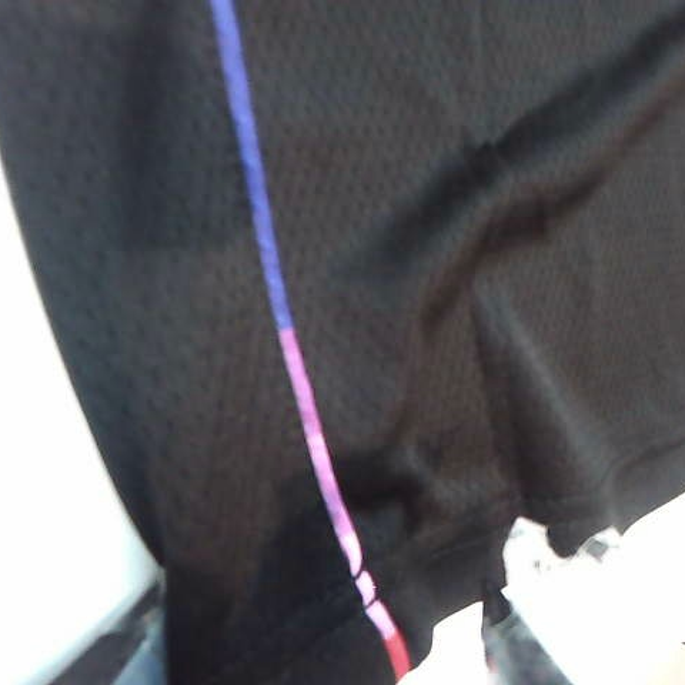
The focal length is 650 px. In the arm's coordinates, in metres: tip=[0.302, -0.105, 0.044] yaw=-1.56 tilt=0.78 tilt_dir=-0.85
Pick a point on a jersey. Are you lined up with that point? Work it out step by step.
Jersey: pixel (560, 214)
Spot straight below the gripper: (258, 560)
Gap right in the picture ≈ 0.078 m
Gap up in the picture ≈ 0.069 m
Picture right, in the arm's axes = (cos(yaw), sin(yaw)) = (cos(-1.56), sin(-1.56)) = (0.011, -1.000)
Picture up, in the arm's axes = (-sin(yaw), cos(yaw)) = (1.000, 0.011)
Move = gap right × picture right + gap up × picture up = 0.078 × (0.011, -1.000) + 0.069 × (1.000, 0.011) = (0.070, -0.077) m
Goal = tip + move = (0.302, -0.105) + (0.070, -0.077) = (0.372, -0.182) m
Distance to move = √(0.070² + (-0.077)²) = 0.104 m
Lined up (within 0.02 m)? 0.104 ≥ 0.02, so no
